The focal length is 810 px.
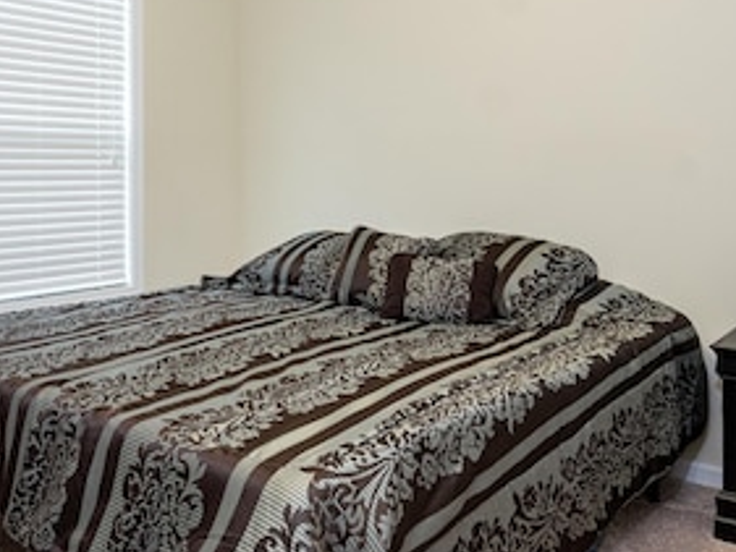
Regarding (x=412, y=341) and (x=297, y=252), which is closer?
(x=412, y=341)

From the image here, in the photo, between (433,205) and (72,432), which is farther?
(433,205)

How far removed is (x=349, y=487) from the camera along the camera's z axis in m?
1.53

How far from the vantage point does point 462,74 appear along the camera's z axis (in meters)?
3.51

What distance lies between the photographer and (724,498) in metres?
2.68

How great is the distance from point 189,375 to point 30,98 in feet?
6.41

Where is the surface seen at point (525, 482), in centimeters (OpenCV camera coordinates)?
(37, 47, 198)

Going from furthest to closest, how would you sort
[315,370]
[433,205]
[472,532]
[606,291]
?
[433,205] > [606,291] > [315,370] > [472,532]

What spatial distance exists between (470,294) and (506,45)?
1.16 metres

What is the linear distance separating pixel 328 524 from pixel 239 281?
215 centimetres

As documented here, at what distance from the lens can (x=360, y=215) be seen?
3923 mm

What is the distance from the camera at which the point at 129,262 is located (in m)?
3.92

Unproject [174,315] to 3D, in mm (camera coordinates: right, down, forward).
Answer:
(-688, 131, 2887)

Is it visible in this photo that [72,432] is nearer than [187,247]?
Yes

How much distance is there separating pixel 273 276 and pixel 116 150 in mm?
1092

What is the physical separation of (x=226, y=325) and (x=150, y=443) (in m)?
1.03

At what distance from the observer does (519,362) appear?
7.55 ft

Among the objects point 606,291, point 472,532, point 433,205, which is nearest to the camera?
point 472,532

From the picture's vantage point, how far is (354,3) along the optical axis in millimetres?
3819

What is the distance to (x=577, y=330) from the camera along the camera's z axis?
8.81 ft

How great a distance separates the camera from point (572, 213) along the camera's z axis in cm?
328

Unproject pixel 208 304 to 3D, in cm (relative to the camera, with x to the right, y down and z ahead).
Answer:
(-61, 10, 311)

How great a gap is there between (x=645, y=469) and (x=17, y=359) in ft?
6.16
